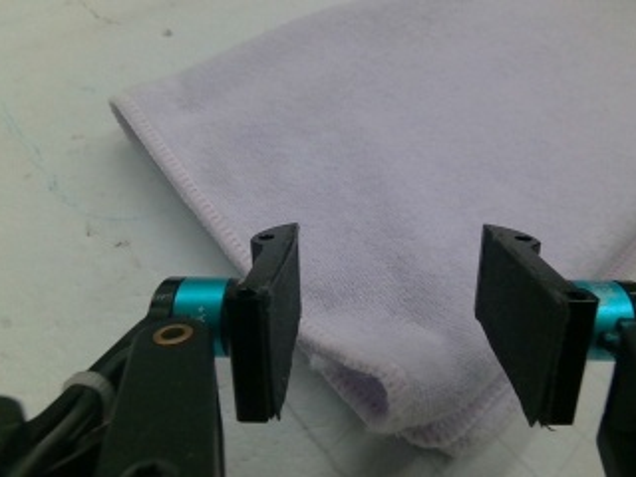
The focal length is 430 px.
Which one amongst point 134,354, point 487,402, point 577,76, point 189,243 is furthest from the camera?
point 577,76

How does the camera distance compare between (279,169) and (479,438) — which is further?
(279,169)

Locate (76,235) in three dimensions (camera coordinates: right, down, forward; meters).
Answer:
(-0.088, -0.001, 0.163)

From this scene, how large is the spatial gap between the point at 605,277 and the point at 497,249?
0.287 feet

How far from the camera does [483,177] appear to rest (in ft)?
0.571

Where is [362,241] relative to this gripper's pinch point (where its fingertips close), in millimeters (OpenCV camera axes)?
(-2, -6, 38)

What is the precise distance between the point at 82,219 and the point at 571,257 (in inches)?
7.11

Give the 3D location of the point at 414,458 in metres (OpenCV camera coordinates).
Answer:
(0.025, 0.058, 0.112)

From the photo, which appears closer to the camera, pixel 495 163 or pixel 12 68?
pixel 495 163

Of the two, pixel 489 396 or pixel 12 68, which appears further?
pixel 12 68

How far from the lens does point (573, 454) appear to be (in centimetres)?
11.7

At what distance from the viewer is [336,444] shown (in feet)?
0.394

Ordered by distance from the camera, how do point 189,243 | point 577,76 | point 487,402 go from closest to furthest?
point 487,402 < point 189,243 < point 577,76

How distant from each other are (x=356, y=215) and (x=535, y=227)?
6.9cm

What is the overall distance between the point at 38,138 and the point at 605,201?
24.0 cm

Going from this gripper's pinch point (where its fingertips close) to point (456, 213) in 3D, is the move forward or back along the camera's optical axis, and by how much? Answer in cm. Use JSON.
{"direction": "forward", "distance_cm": 5.0}

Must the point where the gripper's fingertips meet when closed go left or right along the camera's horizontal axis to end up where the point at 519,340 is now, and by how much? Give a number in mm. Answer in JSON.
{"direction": "right", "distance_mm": 21}

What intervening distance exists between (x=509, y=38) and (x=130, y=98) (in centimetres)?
19.6

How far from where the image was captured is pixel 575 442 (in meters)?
0.119

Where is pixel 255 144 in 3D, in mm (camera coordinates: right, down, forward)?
(-25, -39, 179)

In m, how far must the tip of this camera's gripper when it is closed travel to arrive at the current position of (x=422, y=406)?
0.036

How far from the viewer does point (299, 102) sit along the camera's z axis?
0.192 m

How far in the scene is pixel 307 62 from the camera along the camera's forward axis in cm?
20.5

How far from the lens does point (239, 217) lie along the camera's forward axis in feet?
0.505

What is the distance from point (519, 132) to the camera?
0.624 feet

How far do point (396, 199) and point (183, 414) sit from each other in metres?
0.124

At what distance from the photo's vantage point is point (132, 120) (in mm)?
179
